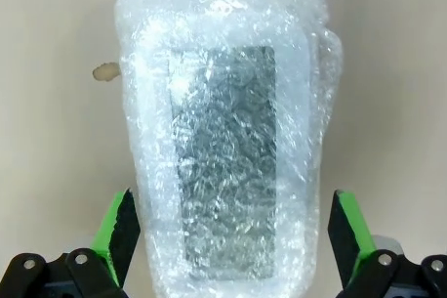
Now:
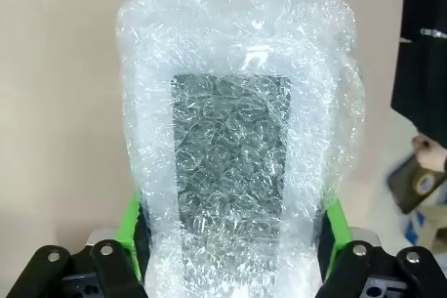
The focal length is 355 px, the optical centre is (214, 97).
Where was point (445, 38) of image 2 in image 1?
out of view
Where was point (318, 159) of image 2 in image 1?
moved
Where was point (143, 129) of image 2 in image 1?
moved
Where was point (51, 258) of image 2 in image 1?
on the gripper
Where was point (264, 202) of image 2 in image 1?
moved
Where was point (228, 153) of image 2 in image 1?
moved
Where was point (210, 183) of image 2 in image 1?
moved
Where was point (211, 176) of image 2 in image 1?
moved
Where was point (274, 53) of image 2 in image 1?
moved
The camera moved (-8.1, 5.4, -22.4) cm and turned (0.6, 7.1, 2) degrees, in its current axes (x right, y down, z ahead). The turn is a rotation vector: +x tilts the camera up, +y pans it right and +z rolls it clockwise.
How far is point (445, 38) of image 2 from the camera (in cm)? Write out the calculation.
In image 1: out of view, so can't triangulate
Estimated depth ≈ 43.7 cm
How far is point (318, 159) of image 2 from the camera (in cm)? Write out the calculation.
In image 1: it moved, so can't triangulate
Estimated depth ≈ 11.7 cm
